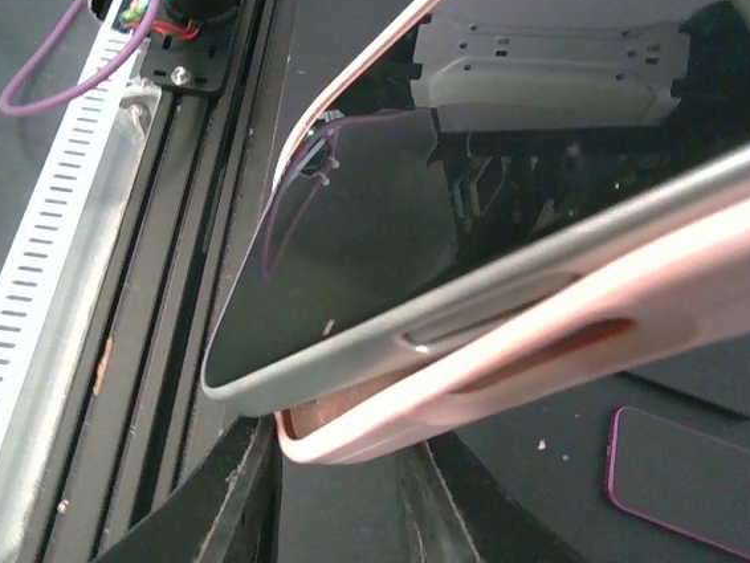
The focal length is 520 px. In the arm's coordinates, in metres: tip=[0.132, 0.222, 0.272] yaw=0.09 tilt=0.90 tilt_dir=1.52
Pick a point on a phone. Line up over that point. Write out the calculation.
Phone: at (677, 477)
Where the gripper would land: (341, 427)
Error right in the picture ≈ 0.284 m
Error up in the picture ≈ -0.004 m
Picture right, in the arm's axes = (cos(yaw), sin(yaw)) = (cos(0.09), sin(0.09)) = (0.996, 0.090)
Picture up, in the arm's axes = (-sin(yaw), cos(yaw)) = (-0.090, 0.996)
Move = error right · picture right + error up · picture up = 0.284 · (0.996, 0.090) + (-0.004) · (-0.090, 0.996) = (0.283, 0.022) m
Target = tip + move = (0.132, 0.222) + (0.283, 0.022) = (0.415, 0.244) m
Length of the move = √(0.283² + 0.022²) = 0.284 m
Lined up already (within 0.02 m)? 0.284 ≥ 0.02, so no
